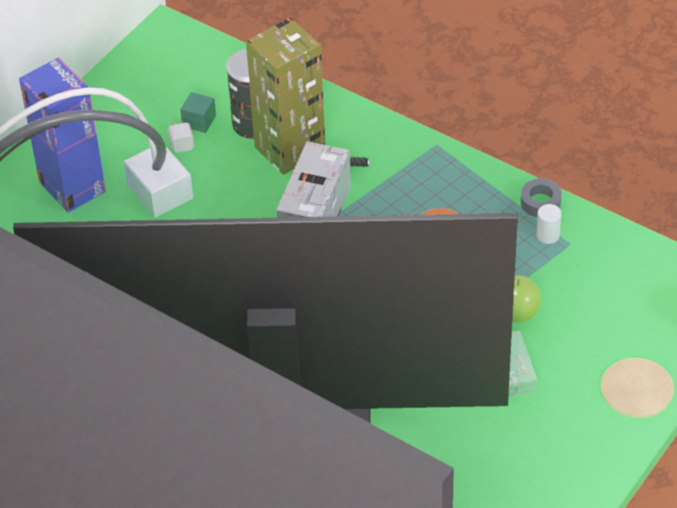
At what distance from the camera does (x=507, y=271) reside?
244.2cm

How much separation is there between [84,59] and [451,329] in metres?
0.875

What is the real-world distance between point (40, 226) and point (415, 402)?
53.1 centimetres

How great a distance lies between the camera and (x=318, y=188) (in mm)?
2889

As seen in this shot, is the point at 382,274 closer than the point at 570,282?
Yes

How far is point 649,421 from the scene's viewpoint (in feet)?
8.915

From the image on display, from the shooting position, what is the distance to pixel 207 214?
2.968m

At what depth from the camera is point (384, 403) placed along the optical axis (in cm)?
262.9

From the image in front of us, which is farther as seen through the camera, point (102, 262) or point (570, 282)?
point (570, 282)

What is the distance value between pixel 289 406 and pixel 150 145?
0.939 meters

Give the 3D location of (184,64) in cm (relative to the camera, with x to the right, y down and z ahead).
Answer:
(-22.6, -27.7, 316.3)

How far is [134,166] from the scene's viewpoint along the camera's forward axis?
2960 millimetres

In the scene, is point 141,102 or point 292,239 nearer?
point 292,239

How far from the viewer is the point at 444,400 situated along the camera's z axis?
262.5cm

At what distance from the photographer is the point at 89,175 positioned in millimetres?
2956

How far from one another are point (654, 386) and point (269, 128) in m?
0.643

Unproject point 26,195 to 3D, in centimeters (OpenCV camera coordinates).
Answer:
(-43.3, -8.2, 300.2)
